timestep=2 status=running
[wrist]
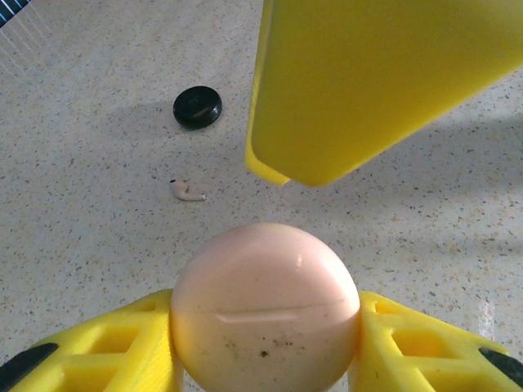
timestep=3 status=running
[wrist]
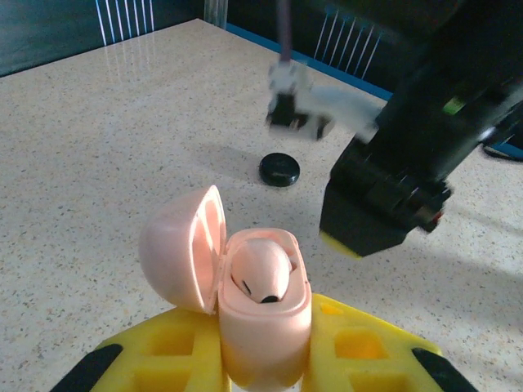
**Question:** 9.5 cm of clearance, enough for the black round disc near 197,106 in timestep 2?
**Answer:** yes

